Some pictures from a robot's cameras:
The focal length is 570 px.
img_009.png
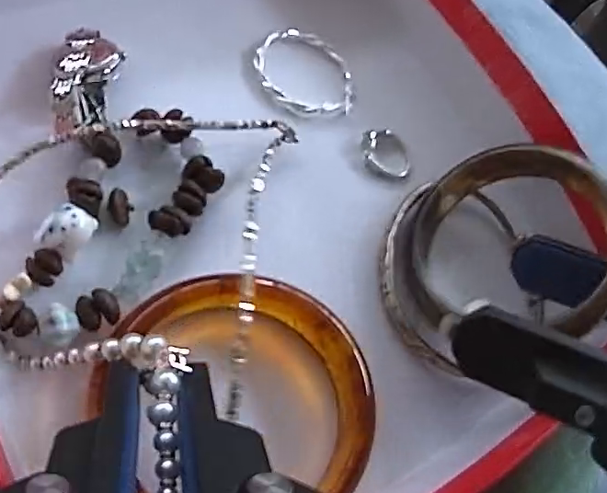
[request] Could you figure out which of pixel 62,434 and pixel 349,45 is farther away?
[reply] Pixel 349,45
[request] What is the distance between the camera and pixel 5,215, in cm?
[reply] 13.9 cm
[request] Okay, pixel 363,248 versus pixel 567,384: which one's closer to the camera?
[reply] Pixel 567,384
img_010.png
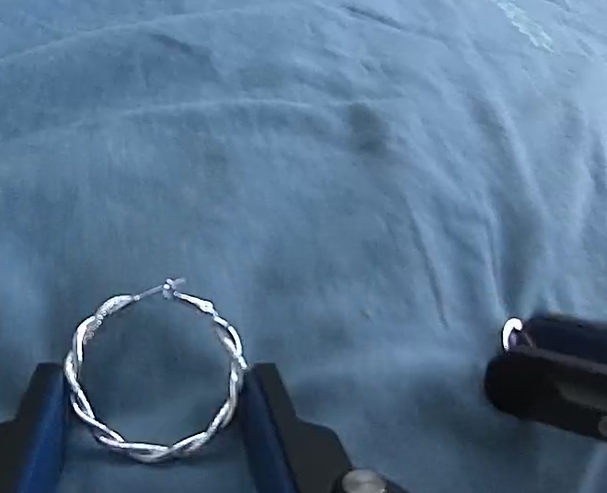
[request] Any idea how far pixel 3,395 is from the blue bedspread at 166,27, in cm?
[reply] 14.8 cm
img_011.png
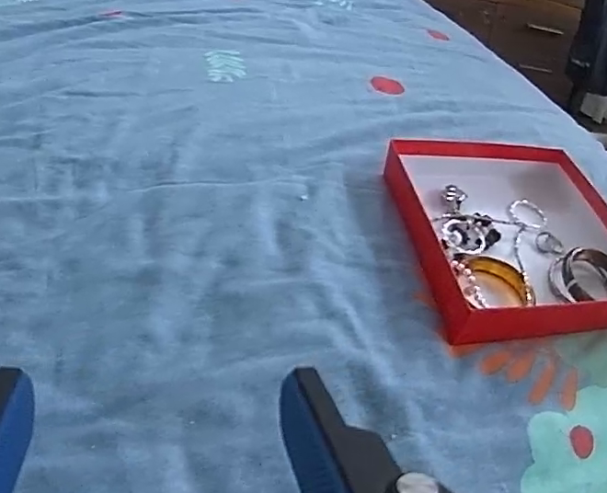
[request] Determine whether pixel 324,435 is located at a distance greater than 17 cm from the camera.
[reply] No
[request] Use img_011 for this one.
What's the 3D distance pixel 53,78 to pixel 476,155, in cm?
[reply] 45.9 cm
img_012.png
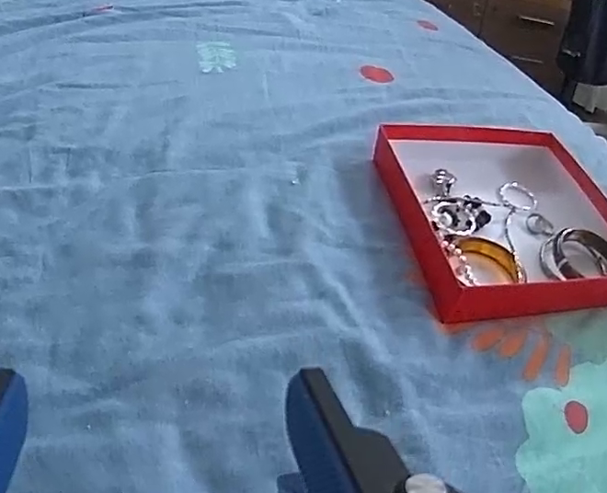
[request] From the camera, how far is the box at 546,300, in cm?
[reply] 39.9 cm
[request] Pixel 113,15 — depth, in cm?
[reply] 72.6 cm
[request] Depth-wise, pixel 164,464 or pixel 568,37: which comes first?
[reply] Pixel 164,464
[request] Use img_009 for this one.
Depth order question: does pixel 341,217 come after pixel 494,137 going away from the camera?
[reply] No
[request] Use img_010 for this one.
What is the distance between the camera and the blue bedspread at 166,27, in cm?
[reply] 19.6 cm
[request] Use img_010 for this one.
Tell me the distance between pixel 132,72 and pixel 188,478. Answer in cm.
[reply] 13.1 cm
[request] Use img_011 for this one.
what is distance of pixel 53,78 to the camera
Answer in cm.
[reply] 56.4 cm
